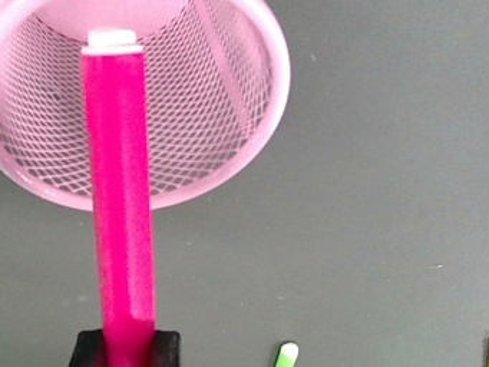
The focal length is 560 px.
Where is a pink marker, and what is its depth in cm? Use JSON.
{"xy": [111, 56], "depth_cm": 11.6}
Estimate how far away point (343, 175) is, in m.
0.34
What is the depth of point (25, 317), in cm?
39.6
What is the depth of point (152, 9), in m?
0.23
